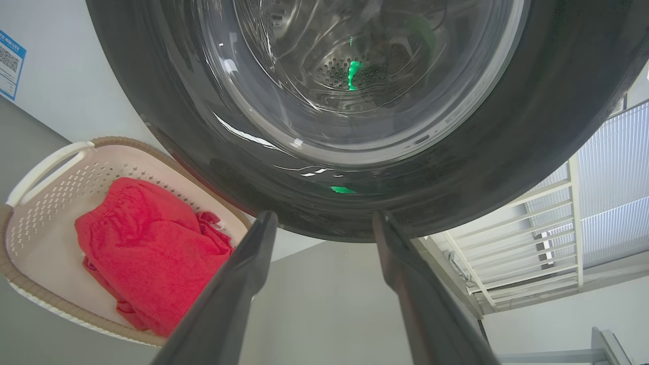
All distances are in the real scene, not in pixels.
The spot at pixel (111, 262) to the spot at pixel (105, 333), how far?
9.5 cm.

For this image, determine the depth of the spot at pixel (204, 208).
43.4 cm.

What depth would a depth sensor at the camera report for the clothes?
34.3 cm.

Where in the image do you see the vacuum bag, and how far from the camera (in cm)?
This photo doesn't show any vacuum bag.

